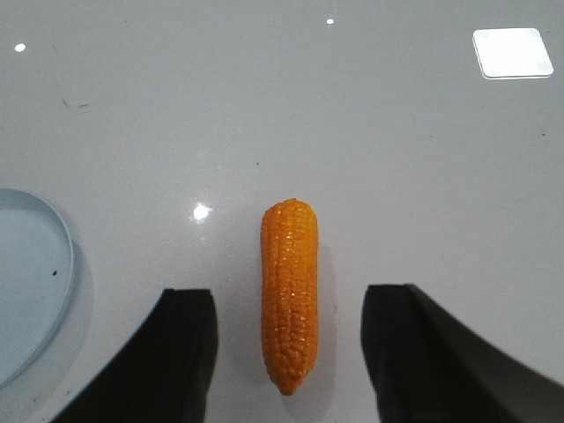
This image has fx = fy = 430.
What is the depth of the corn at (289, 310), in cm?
30.0
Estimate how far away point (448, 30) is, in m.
0.479
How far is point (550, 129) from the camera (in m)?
0.402
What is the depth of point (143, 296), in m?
0.343
